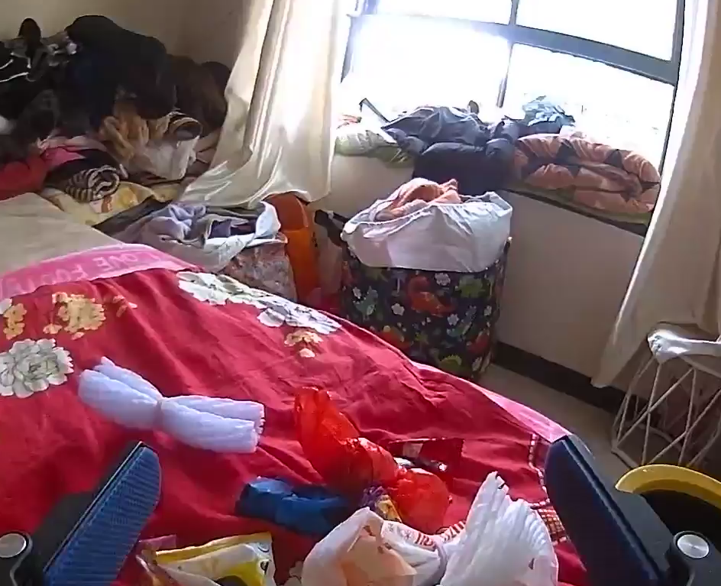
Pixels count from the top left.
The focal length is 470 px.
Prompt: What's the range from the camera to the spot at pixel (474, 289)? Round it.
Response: 1.3 m

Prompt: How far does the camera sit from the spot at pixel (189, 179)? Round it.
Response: 1.7 m

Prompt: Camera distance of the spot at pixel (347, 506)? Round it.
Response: 0.3 m

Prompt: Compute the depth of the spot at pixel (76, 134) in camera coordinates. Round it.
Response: 1.4 m

